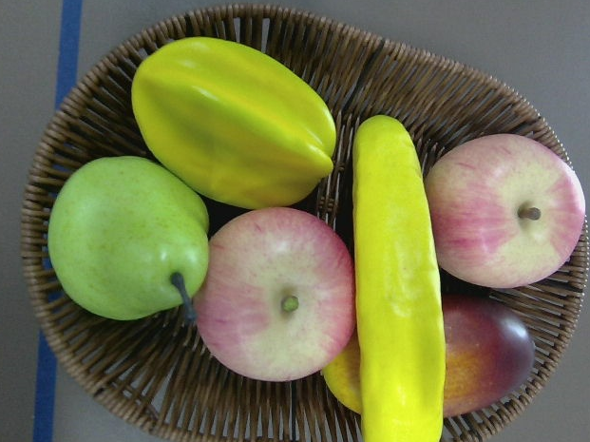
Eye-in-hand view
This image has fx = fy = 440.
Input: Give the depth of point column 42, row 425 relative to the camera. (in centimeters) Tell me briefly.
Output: Somewhere near 24.3 cm.
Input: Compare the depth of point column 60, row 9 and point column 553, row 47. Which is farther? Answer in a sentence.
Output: Point column 553, row 47 is the farther one.
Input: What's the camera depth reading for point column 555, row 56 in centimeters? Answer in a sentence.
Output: I'd say 30.9 cm.
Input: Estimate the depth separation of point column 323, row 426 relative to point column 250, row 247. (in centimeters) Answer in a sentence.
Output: Point column 323, row 426 is farther by 5.0 cm.
